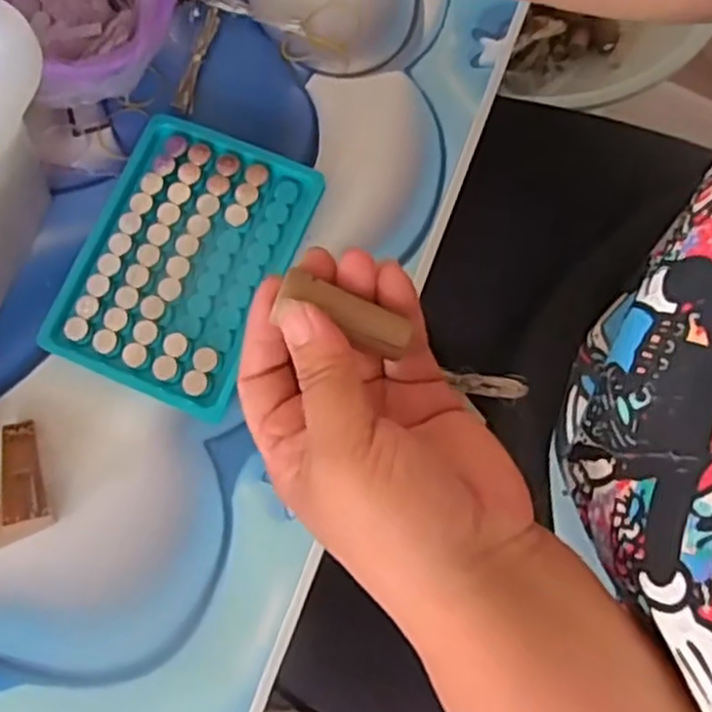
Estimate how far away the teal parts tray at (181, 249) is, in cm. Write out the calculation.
Edge pixels: (239, 140), (127, 387)
True size ~ 13.2 cm
Size in pixels = sqrt((239 - 127)**2 + (387 - 140)**2) = 271 px
Focal length ~ 720 px
Depth = focal length * true size / size in pixels = 720 * 13.2 / 271 = 35.1 cm
